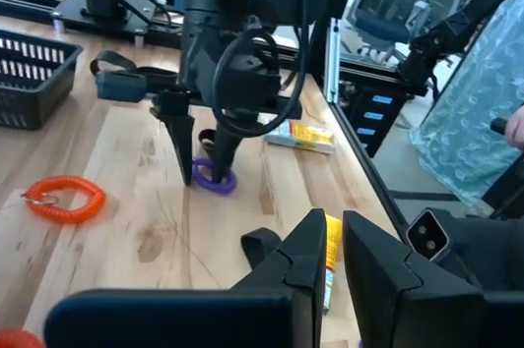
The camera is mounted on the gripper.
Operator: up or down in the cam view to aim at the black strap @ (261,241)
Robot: down
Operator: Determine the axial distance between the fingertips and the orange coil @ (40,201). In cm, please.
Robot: 13.4
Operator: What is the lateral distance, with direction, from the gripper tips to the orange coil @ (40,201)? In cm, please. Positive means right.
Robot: -22.3
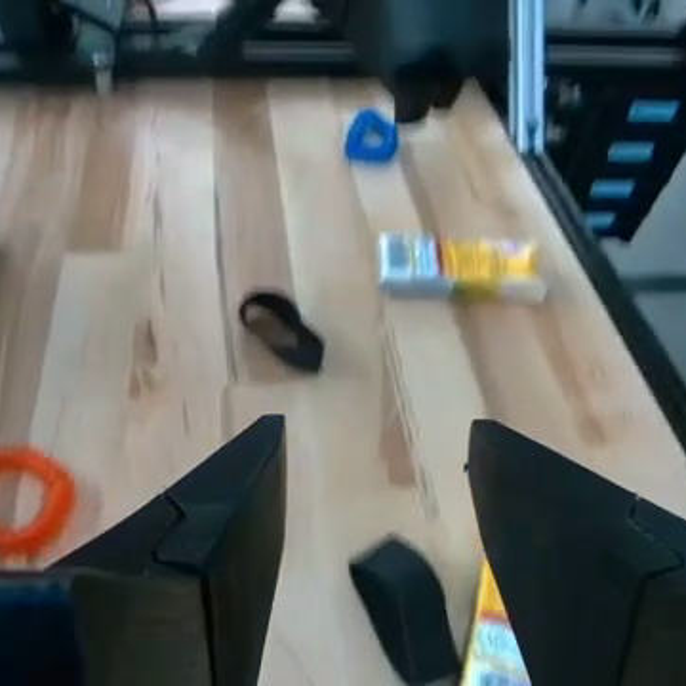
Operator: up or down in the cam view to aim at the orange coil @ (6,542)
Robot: down
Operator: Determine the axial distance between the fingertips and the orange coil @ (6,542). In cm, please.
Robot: 10.9
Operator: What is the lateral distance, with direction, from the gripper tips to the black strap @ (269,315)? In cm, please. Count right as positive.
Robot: -3.9
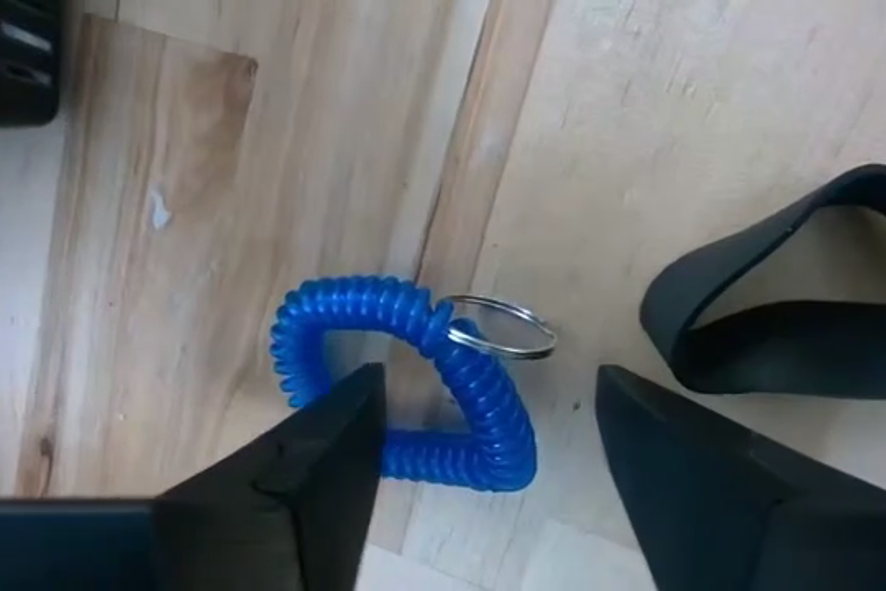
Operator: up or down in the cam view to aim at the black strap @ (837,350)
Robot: up
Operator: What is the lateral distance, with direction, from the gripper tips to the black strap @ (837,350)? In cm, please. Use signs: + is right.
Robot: +5.6
